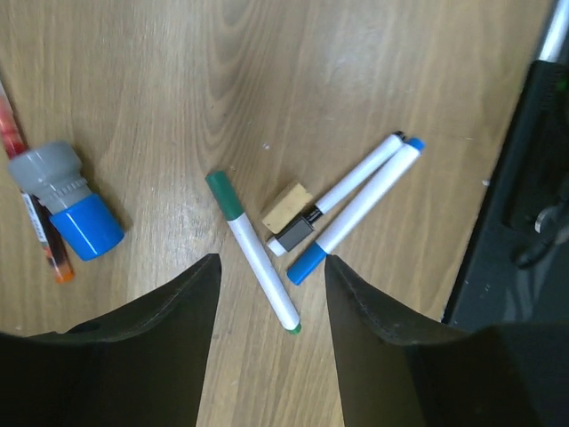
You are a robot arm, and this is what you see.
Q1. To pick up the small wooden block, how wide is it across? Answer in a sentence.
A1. The estimated width of the small wooden block is 1.6 cm.

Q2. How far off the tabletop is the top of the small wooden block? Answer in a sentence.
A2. The top of the small wooden block is 2.1 cm above the tabletop.

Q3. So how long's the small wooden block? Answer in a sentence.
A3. Taking its longest dimension, the small wooden block measures about 3.2 cm.

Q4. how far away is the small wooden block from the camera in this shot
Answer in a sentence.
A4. Relative to the camera, the small wooden block sits at a depth of 20.6 cm.

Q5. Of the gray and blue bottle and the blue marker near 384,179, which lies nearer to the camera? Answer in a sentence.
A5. The gray and blue bottle and the blue marker near 384,179 differ in depth, and the closer of them is the gray and blue bottle.

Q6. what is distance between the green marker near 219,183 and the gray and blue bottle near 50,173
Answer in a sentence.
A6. Measured point to point, the green marker near 219,183 and the gray and blue bottle near 50,173 are 8.7 cm apart.

